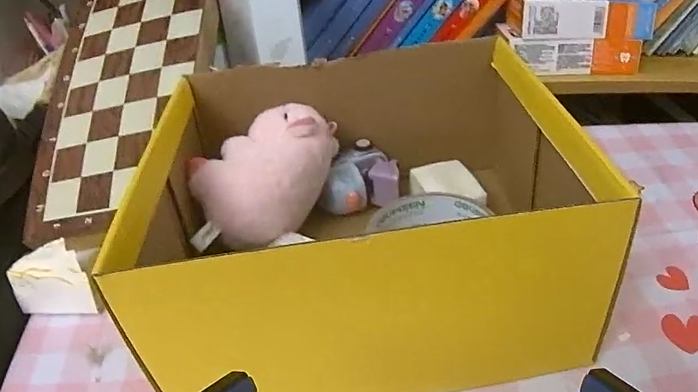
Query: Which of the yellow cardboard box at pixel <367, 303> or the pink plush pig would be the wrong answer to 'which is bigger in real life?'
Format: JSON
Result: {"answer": "the pink plush pig"}
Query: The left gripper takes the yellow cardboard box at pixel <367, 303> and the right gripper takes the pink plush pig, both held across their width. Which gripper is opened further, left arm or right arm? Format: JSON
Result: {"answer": "left arm"}
